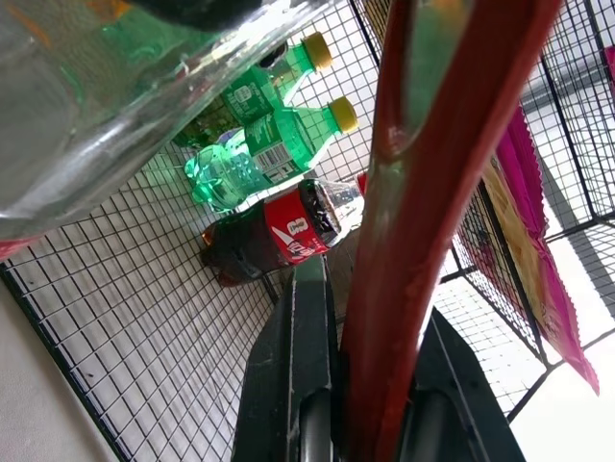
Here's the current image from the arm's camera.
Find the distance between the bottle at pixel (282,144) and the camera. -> 30.4 cm
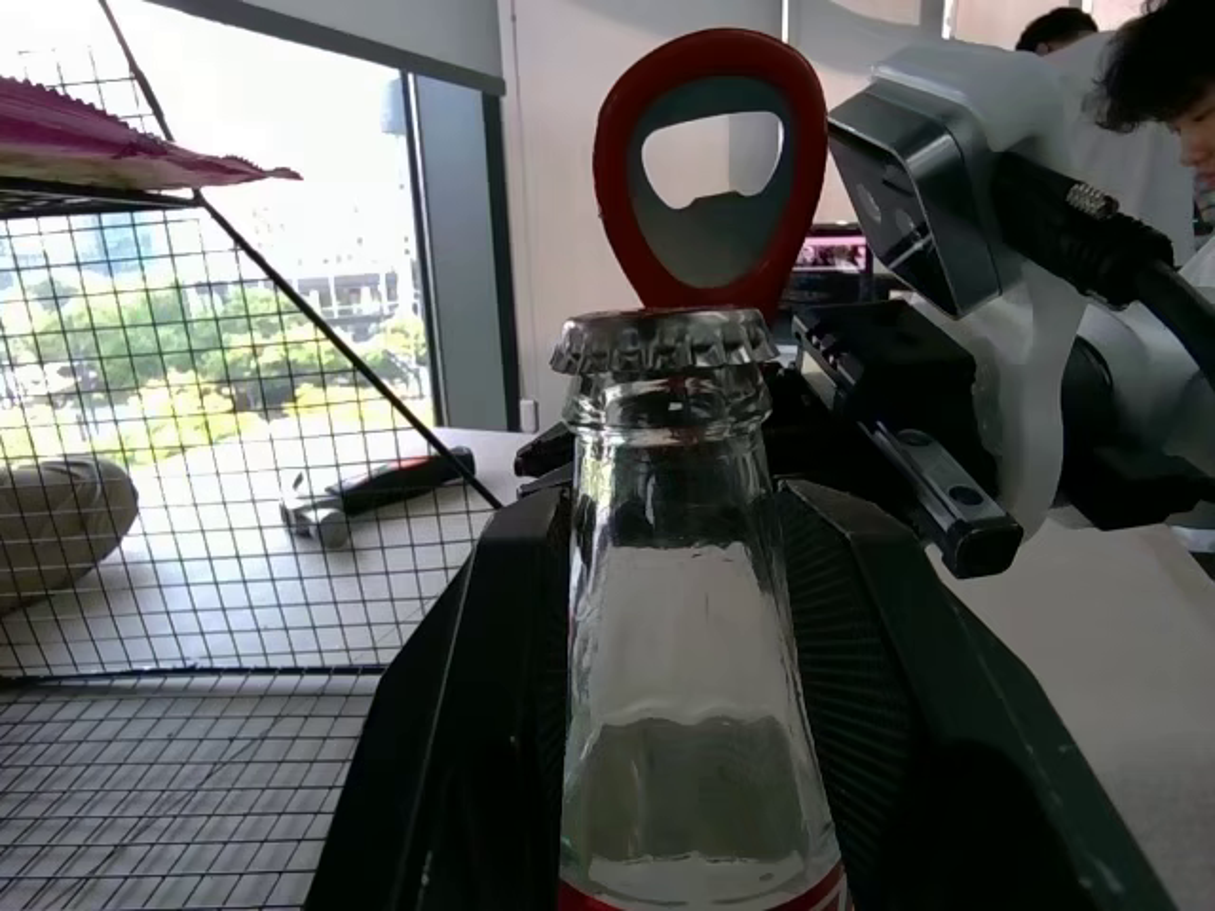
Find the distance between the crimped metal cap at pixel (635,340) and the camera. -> 9.0 cm
